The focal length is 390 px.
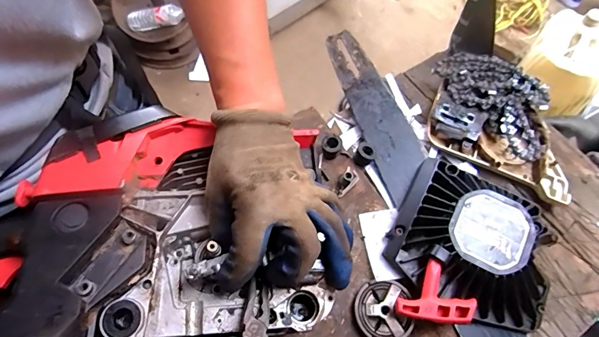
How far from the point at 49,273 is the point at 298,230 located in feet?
0.59

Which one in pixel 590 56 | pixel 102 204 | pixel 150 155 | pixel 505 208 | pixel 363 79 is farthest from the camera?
pixel 590 56

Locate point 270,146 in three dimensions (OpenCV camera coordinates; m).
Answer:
(-0.023, -0.017, 0.305)

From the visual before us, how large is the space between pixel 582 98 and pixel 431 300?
43.74 inches

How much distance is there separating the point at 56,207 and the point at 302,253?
196 millimetres

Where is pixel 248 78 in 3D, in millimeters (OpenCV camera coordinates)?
(-42, -73, 315)

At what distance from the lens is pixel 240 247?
0.28m

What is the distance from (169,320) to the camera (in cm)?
30.5

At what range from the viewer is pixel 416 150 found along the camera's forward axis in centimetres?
49.2

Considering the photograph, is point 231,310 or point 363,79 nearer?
point 231,310

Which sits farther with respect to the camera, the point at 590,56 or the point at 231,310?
the point at 590,56

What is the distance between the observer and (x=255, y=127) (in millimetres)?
309

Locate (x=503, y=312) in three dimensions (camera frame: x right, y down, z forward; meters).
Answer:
(0.208, 0.147, 0.398)

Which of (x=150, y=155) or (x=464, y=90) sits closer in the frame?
(x=150, y=155)

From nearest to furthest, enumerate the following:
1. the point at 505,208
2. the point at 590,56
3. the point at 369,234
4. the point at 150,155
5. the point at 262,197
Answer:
the point at 262,197
the point at 150,155
the point at 505,208
the point at 369,234
the point at 590,56

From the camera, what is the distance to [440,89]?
525 millimetres

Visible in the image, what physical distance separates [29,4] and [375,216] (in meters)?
0.38

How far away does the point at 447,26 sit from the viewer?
173.1cm

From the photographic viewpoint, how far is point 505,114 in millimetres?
493

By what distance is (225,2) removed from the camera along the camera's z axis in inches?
11.91

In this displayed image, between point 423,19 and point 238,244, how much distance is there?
1692mm

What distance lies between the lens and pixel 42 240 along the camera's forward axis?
0.951 feet

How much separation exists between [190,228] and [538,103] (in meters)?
0.43
